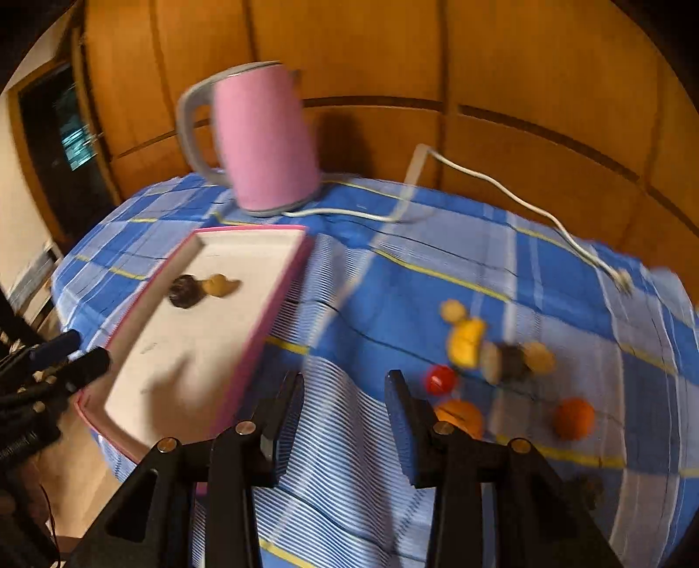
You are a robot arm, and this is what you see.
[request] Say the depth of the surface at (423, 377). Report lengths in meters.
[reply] 0.208
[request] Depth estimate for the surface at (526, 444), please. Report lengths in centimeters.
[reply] 6.2
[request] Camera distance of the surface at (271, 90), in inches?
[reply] 10.2
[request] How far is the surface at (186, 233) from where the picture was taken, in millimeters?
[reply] 398
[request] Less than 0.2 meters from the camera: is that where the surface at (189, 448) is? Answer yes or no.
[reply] Yes
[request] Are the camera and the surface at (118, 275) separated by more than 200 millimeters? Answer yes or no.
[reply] Yes
